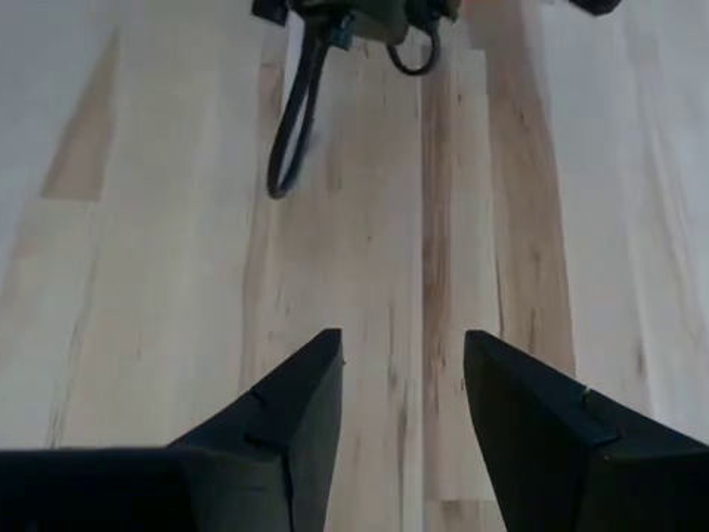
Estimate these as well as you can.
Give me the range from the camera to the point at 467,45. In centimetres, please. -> 32.7 cm
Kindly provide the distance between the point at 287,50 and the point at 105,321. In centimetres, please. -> 19.7 cm
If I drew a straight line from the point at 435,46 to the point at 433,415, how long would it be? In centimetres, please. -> 23.5 cm
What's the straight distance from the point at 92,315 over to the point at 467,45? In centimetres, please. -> 28.7 cm
